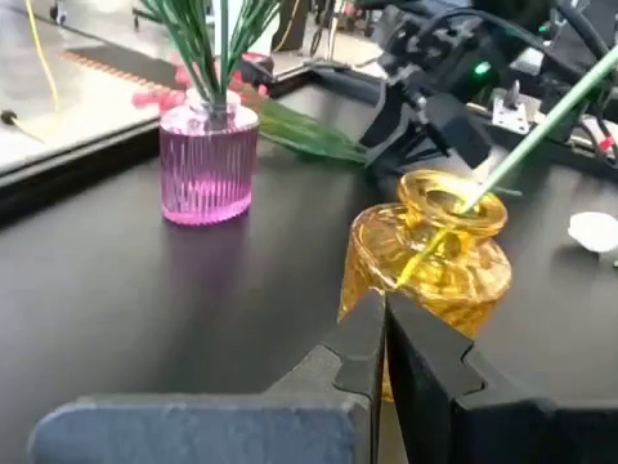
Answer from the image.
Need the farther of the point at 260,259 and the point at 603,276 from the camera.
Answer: the point at 603,276
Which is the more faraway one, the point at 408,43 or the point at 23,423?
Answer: the point at 408,43
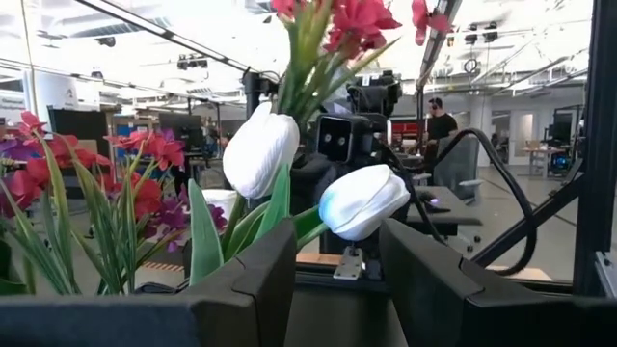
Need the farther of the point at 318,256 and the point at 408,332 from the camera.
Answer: the point at 318,256
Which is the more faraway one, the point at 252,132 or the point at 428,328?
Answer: the point at 252,132
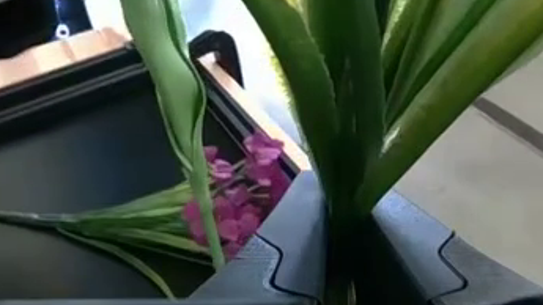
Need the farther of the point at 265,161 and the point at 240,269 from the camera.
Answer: the point at 265,161
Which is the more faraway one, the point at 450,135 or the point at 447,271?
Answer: the point at 450,135
